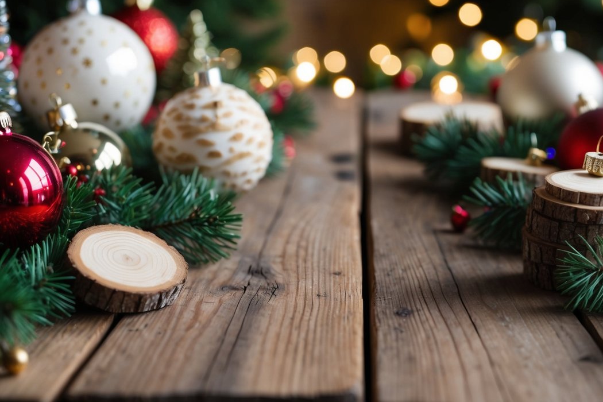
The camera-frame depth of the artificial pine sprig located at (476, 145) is 29.7 inches.
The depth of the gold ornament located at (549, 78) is 29.8 inches.
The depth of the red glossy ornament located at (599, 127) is 26.1 inches.
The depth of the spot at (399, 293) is 23.7 inches.
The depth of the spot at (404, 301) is 23.3 inches.
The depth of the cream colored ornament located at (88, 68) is 28.0 inches.
